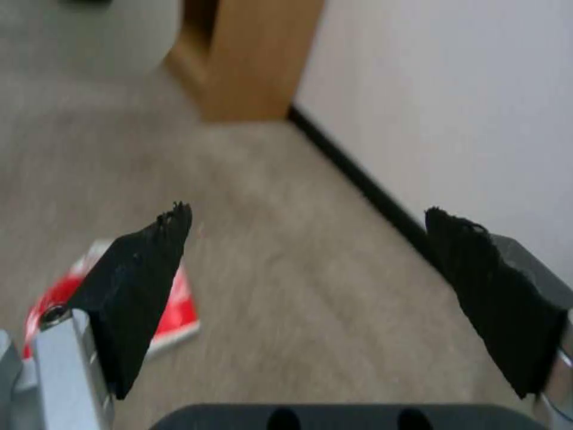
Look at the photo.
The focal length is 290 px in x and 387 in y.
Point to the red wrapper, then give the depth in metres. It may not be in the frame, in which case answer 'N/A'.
[179, 313], 0.356 m
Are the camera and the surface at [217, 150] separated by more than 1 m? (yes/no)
No.
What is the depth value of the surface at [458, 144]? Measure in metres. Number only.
0.659
